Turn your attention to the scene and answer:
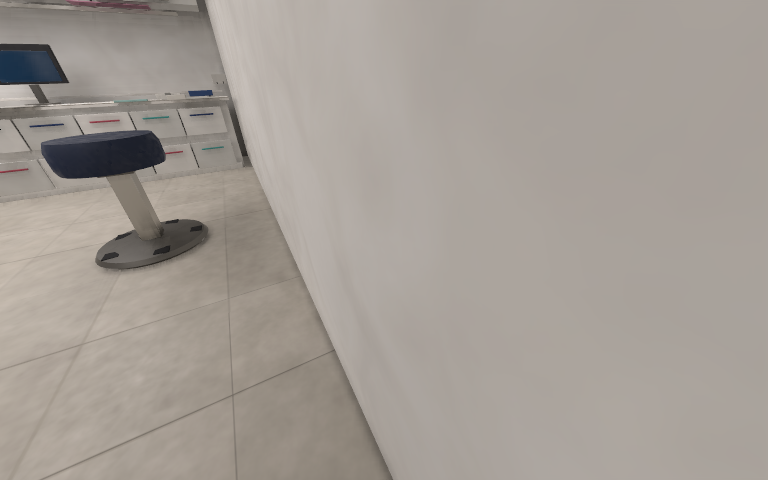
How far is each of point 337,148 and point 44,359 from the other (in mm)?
1701

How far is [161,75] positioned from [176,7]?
87.0cm

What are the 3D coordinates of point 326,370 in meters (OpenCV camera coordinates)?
(-0.229, 0.520, 1.080)

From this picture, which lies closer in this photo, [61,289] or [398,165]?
[398,165]

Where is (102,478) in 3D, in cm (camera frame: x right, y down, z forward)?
(-83.2, 70.5, 80.1)

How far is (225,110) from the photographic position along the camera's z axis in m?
3.527

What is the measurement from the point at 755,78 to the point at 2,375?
205.7 cm

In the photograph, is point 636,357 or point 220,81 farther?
point 220,81

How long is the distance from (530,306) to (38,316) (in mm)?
2270

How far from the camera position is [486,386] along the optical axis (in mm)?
254

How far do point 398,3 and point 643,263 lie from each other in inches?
9.88

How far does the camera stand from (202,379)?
1.065 metres

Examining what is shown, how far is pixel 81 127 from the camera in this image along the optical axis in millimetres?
2971

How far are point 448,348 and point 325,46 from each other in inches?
16.89

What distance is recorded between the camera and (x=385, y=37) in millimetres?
251

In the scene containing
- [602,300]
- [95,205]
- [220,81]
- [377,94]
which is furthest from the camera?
[220,81]

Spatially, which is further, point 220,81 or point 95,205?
point 220,81

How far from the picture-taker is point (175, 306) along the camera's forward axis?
1.431 metres

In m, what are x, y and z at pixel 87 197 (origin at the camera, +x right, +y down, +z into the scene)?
(-3.272, -0.469, 2.991)

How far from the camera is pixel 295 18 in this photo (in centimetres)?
46.6

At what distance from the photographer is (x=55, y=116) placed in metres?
2.853

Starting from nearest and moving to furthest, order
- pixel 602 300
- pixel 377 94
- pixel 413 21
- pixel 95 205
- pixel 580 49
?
pixel 580 49
pixel 602 300
pixel 413 21
pixel 377 94
pixel 95 205

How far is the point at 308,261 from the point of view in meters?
1.173
